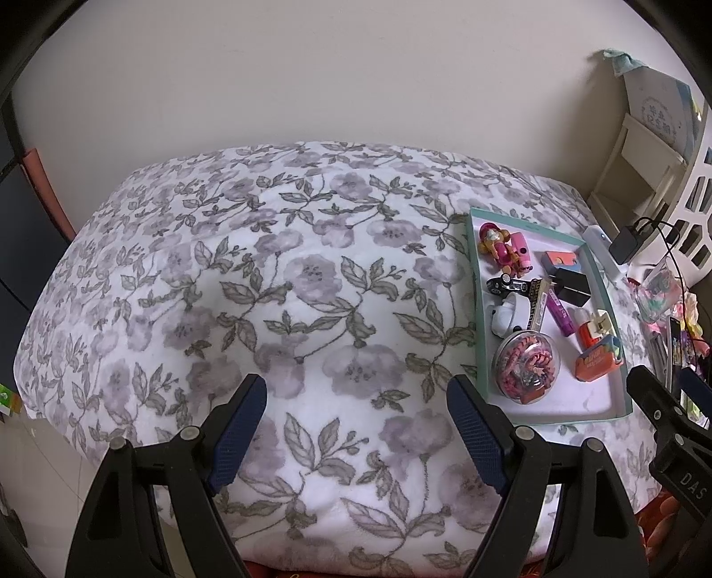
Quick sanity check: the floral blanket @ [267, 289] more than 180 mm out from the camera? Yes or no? yes
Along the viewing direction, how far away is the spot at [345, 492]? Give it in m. approx. 0.195 m
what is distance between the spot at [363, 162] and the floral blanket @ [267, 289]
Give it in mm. approx. 320 mm
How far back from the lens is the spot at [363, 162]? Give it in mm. approx. 468 mm
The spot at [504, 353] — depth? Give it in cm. approx. 22.1 cm
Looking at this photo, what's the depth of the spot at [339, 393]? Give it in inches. approx. 9.7 in
